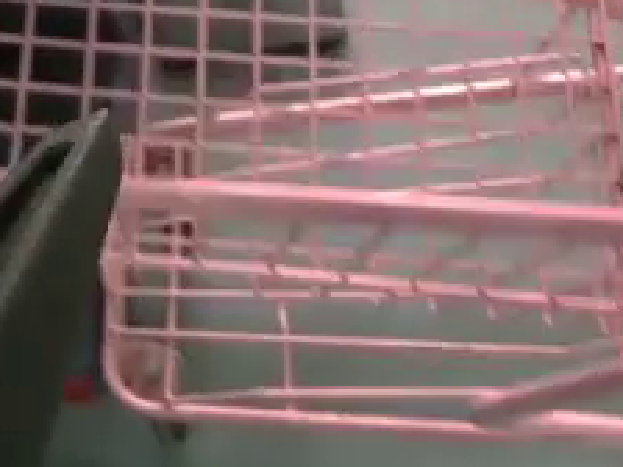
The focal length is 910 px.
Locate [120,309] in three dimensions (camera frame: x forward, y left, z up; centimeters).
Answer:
(88.9, 17.5, -7.1)

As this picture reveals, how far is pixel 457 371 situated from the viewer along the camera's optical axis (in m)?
0.942

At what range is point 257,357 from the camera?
3.070 ft

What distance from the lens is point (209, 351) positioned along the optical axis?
36.48 inches

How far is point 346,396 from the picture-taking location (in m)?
0.934

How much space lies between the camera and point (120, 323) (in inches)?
34.87

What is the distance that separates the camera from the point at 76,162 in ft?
0.381

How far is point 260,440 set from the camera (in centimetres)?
97.6

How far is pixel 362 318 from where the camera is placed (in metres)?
0.958

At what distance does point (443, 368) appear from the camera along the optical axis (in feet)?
3.097
